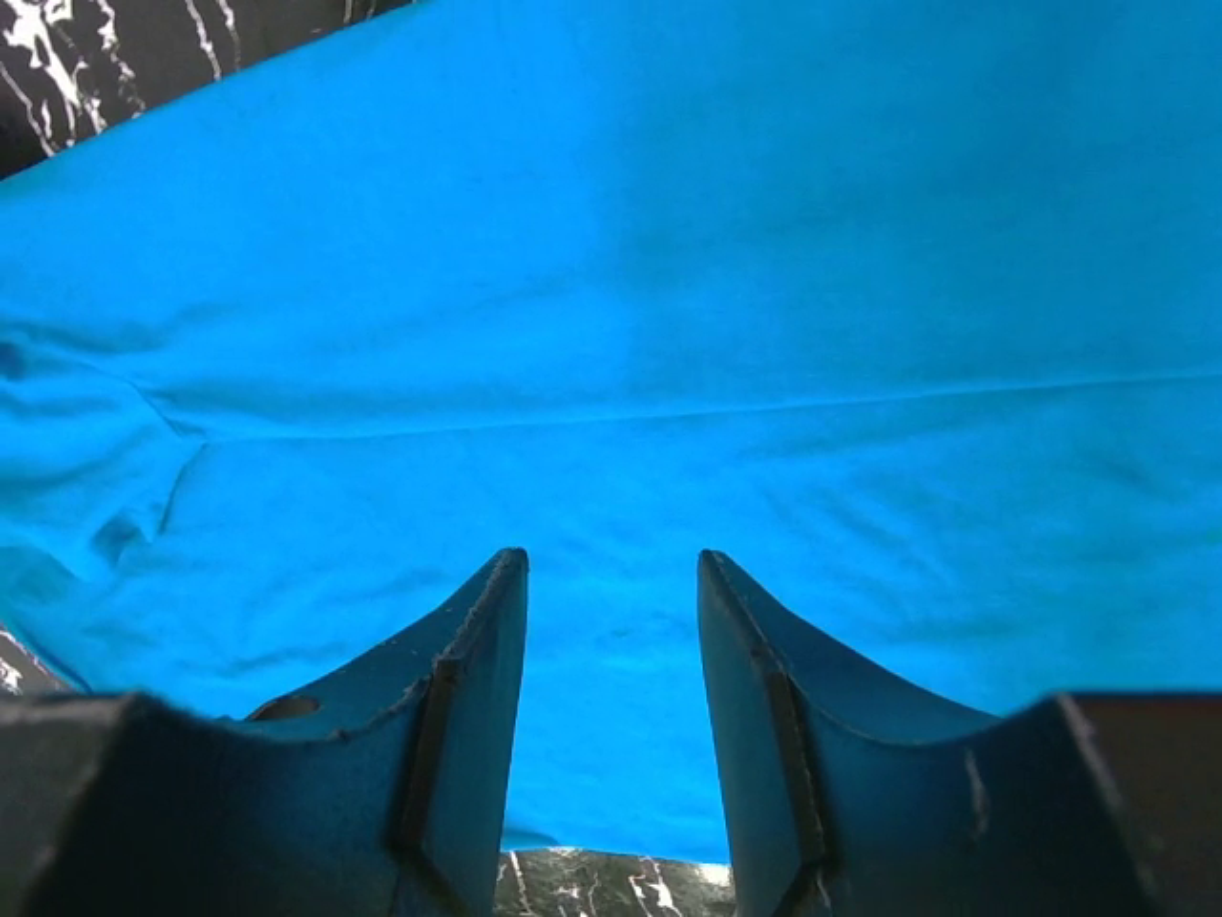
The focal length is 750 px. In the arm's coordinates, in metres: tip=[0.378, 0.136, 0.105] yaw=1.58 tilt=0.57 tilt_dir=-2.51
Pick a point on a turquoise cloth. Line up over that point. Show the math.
Turquoise cloth: pixel (829, 291)
Spot straight below the gripper: (717, 415)
Gap right in the image: about 0.029 m
Gap up in the image: about 0.040 m
Image right, in the arm's axes = (cos(yaw), sin(yaw)) = (cos(1.58), sin(1.58)) = (-0.009, 1.000)
Image up, in the arm's axes = (-sin(yaw), cos(yaw)) = (-1.000, -0.009)
Move = gap right * image right + gap up * image up = 0.029 * (-0.009, 1.000) + 0.040 * (-1.000, -0.009) = (-0.040, 0.029) m
New position = tip + move = (0.378, 0.136) + (-0.040, 0.029) = (0.338, 0.165) m
Length of the move = sqrt((-0.040)^2 + 0.029^2) = 0.049 m
Lined up already (within 0.02 m)? 0.049 >= 0.02, so no
